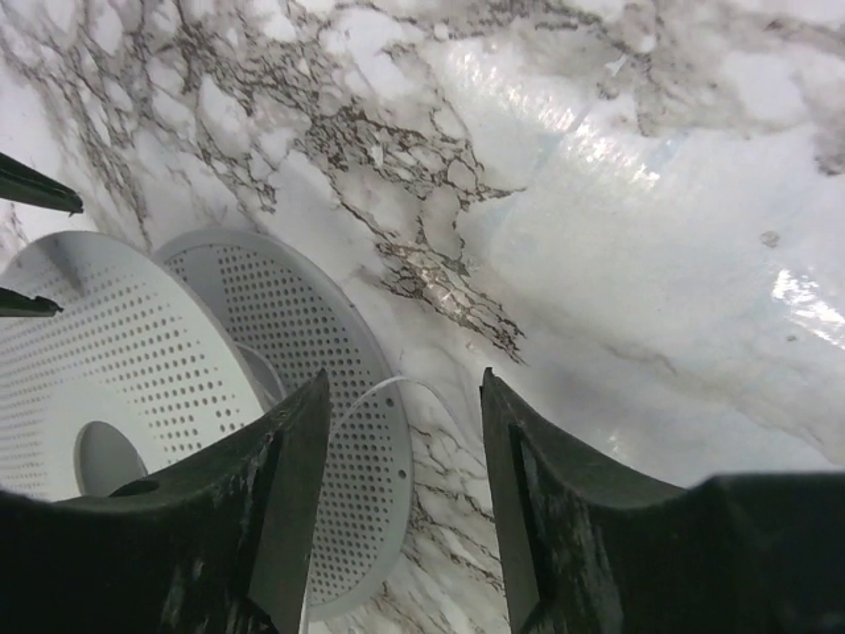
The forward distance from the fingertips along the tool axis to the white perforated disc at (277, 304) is 7.3 centimeters.
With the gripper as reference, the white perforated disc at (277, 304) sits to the left.
